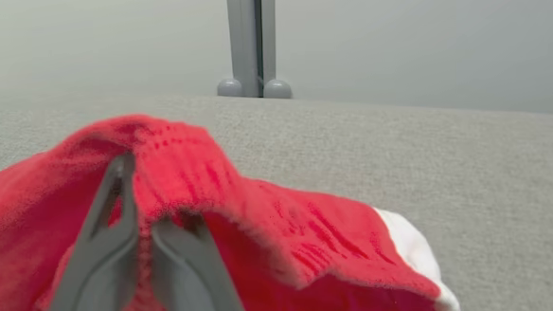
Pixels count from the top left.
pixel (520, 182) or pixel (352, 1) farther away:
Pixel (352, 1).
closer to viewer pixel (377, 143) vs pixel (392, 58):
Pixel (377, 143).
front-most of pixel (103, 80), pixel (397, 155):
Pixel (397, 155).
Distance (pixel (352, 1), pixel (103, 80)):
15.6 inches.
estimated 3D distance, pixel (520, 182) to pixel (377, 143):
3.2 inches.
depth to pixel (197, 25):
26.2 inches.
